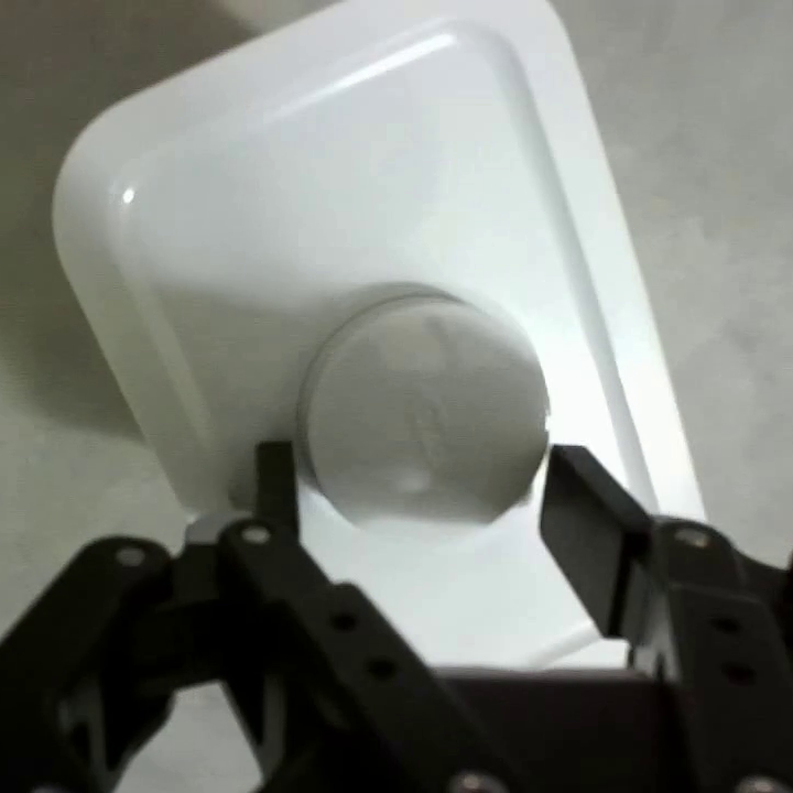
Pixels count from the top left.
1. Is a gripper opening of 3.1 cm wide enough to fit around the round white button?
no
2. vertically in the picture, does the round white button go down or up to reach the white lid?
up
